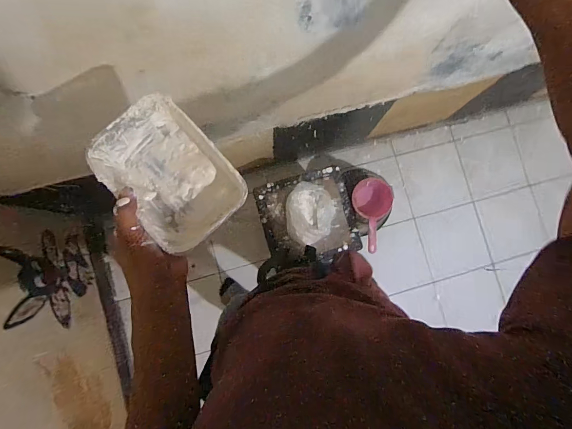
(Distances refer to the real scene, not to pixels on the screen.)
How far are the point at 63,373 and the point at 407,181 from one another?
141.5 cm

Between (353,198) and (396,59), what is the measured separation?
1.645 ft

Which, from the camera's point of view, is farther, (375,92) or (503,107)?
(503,107)

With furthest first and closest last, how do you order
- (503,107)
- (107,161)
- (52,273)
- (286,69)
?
(503,107) → (52,273) → (286,69) → (107,161)

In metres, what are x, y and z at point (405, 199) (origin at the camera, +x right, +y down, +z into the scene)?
(0.548, -0.068, 1.464)

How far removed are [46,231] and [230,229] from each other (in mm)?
615

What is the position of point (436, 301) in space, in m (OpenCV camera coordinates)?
(0.635, 0.365, 1.344)

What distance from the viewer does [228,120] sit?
0.860m

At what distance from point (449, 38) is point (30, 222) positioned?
46.78 inches

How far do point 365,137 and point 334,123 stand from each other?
152 mm

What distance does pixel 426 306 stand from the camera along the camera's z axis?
1.358 metres

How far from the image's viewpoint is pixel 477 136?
56.75 inches

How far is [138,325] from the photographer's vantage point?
0.379m

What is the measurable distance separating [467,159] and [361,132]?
0.530 metres

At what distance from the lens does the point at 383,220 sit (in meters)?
1.462

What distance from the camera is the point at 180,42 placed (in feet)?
1.741

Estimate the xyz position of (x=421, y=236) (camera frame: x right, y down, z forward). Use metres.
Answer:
(0.595, 0.095, 1.405)

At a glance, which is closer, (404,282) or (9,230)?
(9,230)

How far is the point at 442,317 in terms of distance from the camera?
1.319 meters

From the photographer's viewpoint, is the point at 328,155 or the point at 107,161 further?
the point at 328,155

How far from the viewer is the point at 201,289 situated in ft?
4.538

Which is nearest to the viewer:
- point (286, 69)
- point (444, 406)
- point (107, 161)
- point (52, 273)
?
point (444, 406)

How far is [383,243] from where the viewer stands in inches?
58.12
